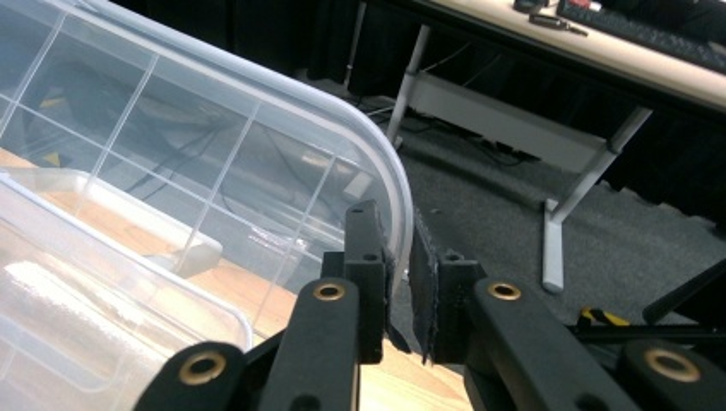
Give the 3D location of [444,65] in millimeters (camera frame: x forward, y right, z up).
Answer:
(1553, 343, 584)

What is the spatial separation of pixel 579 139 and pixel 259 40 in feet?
4.142

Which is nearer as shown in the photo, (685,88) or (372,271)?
(372,271)

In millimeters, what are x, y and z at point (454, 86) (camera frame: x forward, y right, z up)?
(1388, 345, 445)

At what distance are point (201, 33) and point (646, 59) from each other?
1326 millimetres

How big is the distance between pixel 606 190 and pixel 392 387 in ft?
6.325

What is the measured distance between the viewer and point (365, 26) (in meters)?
1.718

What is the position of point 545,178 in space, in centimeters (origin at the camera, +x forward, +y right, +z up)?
(176.2, 86.9, 12.6)

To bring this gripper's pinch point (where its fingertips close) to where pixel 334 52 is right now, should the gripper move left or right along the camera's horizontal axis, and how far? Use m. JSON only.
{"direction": "left", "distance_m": 0.146}

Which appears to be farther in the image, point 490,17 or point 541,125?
point 541,125

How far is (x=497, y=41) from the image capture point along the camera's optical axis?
0.729 metres

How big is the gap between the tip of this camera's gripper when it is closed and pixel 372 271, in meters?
0.034

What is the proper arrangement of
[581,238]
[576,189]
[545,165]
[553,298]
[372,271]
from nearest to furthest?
[372,271], [553,298], [576,189], [581,238], [545,165]

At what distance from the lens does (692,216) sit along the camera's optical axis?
5.688 feet

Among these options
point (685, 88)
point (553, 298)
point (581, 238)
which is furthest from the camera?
point (581, 238)

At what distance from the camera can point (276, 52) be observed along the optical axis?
5.428 ft

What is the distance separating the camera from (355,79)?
6.236 feet

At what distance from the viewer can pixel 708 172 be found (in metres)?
1.585

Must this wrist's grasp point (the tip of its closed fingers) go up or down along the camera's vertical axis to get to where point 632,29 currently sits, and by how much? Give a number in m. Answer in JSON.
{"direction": "up", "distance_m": 0.456}

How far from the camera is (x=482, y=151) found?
71.62 inches

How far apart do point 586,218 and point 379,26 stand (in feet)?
4.129

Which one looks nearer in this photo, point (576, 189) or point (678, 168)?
point (576, 189)

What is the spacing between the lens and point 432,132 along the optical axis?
184.4cm

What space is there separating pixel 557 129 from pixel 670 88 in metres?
0.633

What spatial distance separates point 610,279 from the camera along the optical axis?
1.377 meters

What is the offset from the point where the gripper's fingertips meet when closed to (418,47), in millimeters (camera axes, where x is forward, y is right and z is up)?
(1176, 187, 557)

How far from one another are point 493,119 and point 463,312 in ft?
4.694
